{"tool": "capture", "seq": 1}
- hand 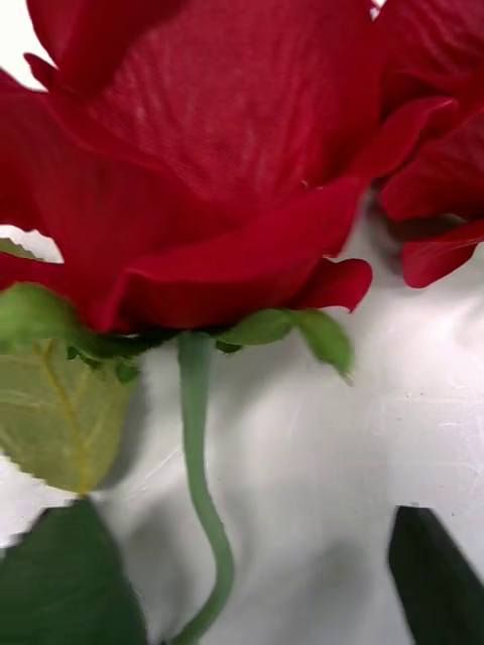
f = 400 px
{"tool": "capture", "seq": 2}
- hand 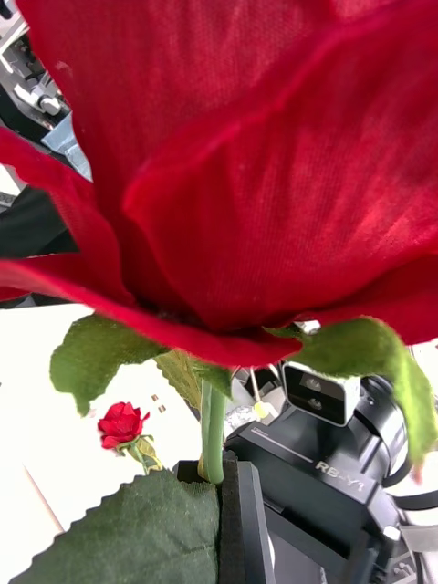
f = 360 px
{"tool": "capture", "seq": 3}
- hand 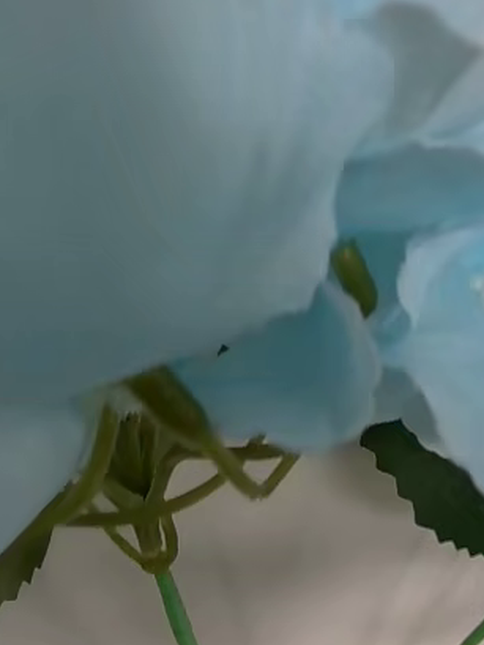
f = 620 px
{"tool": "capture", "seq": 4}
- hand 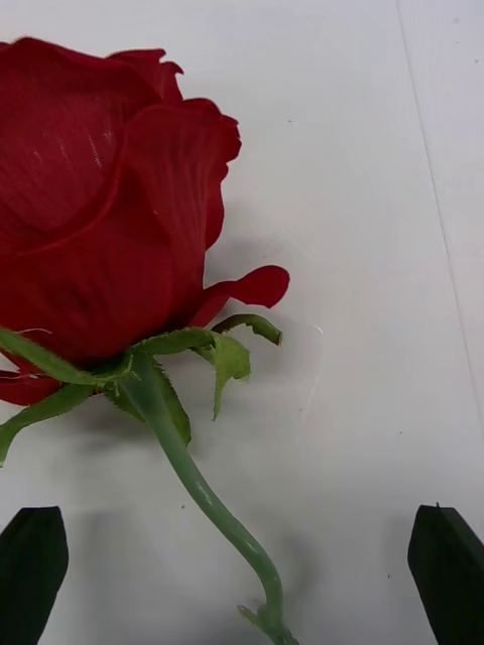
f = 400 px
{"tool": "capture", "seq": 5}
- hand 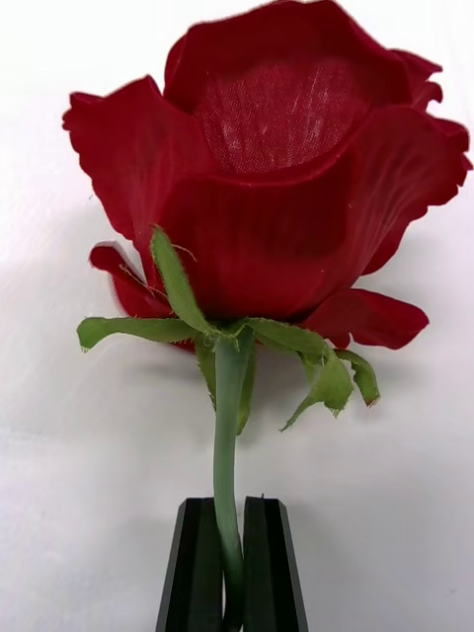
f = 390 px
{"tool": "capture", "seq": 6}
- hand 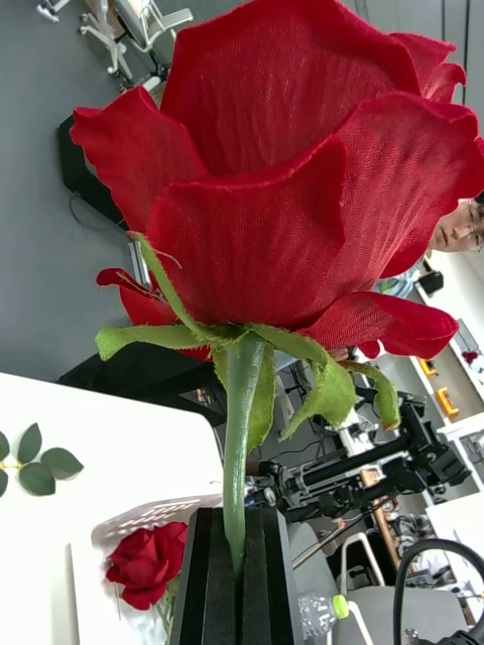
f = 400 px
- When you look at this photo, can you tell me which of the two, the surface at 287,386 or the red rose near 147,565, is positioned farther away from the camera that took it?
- the surface at 287,386
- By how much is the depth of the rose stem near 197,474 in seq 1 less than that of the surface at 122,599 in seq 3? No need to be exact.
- 5 centimetres
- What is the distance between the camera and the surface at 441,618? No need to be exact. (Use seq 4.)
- about 9 centimetres
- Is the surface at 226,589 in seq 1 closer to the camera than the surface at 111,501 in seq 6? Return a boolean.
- true
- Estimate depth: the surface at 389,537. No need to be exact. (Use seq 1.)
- about 11 centimetres
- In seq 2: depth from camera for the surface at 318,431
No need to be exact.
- about 26 centimetres
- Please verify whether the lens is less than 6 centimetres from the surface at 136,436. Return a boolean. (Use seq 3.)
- false
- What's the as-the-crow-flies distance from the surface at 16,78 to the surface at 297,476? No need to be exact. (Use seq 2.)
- about 468 centimetres
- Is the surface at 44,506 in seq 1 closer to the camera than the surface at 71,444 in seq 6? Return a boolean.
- true
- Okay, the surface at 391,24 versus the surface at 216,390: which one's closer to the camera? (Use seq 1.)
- the surface at 391,24
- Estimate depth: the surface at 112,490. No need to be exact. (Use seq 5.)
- about 12 centimetres
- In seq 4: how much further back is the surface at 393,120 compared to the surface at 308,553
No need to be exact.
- about 3 centimetres
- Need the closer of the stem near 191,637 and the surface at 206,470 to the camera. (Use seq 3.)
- the surface at 206,470
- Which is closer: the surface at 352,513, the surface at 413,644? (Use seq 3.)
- the surface at 352,513
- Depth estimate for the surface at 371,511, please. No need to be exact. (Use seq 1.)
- about 12 centimetres
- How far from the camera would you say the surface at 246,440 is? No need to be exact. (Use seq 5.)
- about 13 centimetres
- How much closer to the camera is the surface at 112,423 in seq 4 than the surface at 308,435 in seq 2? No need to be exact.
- 13 centimetres
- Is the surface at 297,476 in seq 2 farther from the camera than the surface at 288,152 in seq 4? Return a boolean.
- true
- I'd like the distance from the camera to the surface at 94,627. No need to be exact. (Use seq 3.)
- about 17 centimetres
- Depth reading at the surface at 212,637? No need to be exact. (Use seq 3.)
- about 19 centimetres
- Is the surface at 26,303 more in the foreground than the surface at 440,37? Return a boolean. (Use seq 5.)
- true
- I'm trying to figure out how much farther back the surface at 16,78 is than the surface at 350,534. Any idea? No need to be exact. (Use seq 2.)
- about 346 centimetres
